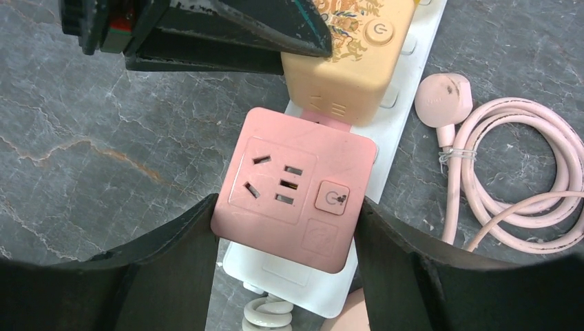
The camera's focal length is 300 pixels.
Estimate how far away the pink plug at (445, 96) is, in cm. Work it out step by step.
True span ≈ 3.7 cm
Opposite edges: (429, 126), (458, 75)
Apparent span = √((458 - 429)² + (126 - 75)²) = 59 px
Depth = focal length × true span / apparent span = 300 × 3.7 / 59 = 18.8 cm
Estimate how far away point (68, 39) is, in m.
0.262
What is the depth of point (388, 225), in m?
0.101
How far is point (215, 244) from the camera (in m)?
0.130
